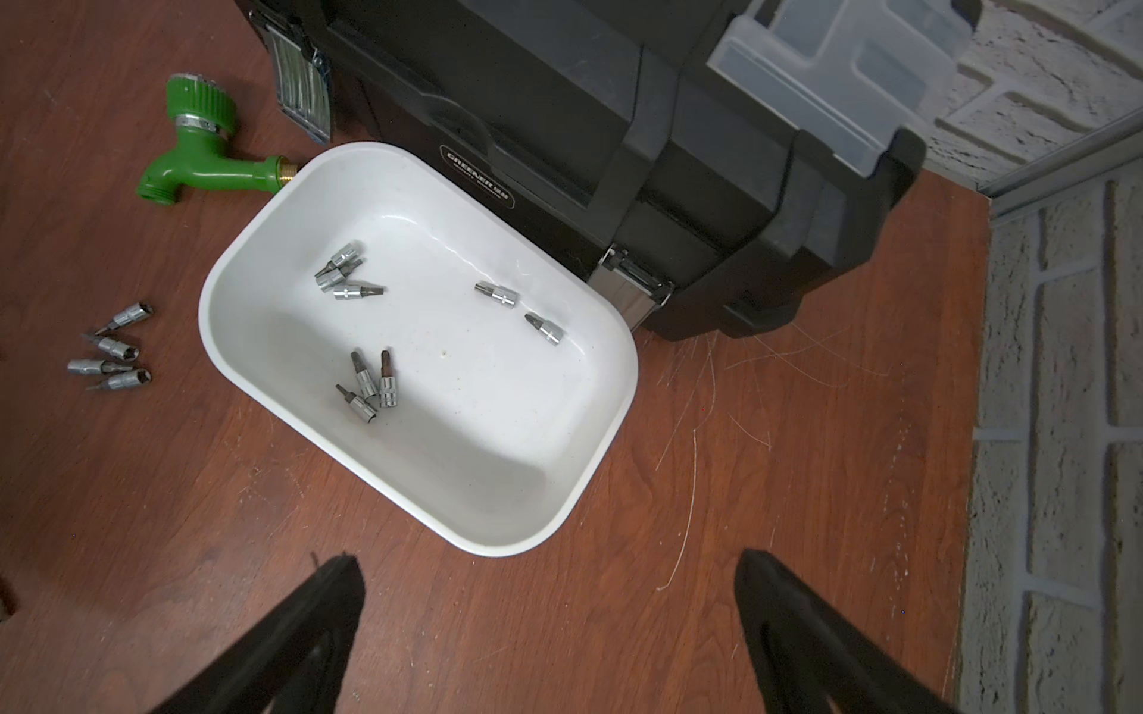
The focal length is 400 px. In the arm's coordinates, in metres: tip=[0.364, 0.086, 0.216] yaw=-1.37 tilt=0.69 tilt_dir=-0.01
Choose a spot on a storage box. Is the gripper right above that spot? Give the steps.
Storage box: pixel (495, 445)
Going straight down, the gripper lands at: (508, 487)
Offset right in the image ≈ -0.010 m
Offset up in the image ≈ 0.027 m
Image right, in the arm's axes = (cos(yaw), sin(yaw)) = (cos(-1.37), sin(-1.37)) = (0.199, -0.980)
Image up, in the arm's axes = (-sin(yaw), cos(yaw)) = (0.980, 0.199)
Move = offset right × image right + offset up × image up = -0.010 × (0.199, -0.980) + 0.027 × (0.980, 0.199) = (0.024, 0.015) m
Goal = tip + move = (0.364, 0.086) + (0.024, 0.015) = (0.388, 0.101) m
Distance to move = √(0.024² + 0.015²) = 0.028 m
Lined up (within 0.02 m)? 0.028 ≥ 0.02, so no
